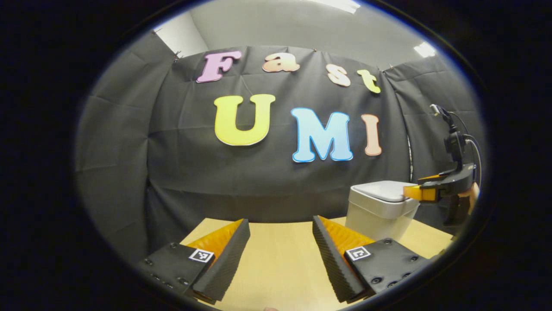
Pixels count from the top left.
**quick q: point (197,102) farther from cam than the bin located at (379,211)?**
yes

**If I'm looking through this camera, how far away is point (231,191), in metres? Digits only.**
0.700

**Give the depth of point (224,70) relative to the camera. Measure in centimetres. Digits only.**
69.6

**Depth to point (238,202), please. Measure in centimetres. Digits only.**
70.2

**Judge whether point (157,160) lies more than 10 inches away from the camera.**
yes

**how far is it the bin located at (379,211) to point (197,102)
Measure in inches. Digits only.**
40.0

